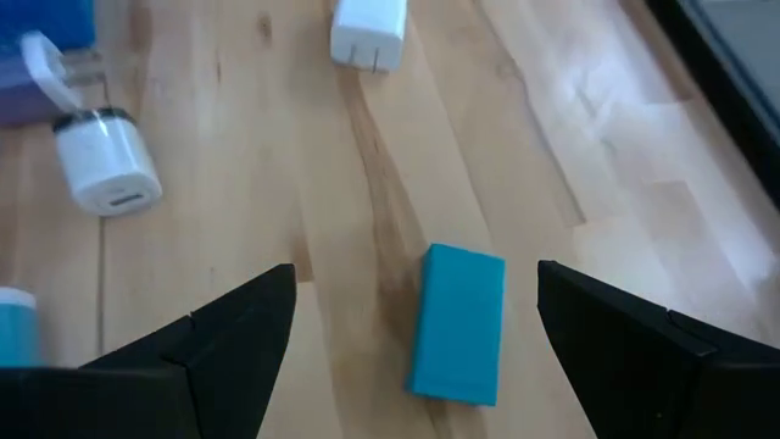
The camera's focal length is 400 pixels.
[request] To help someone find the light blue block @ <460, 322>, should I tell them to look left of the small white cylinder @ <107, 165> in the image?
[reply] no
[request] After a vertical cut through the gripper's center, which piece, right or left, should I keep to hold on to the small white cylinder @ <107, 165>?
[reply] left
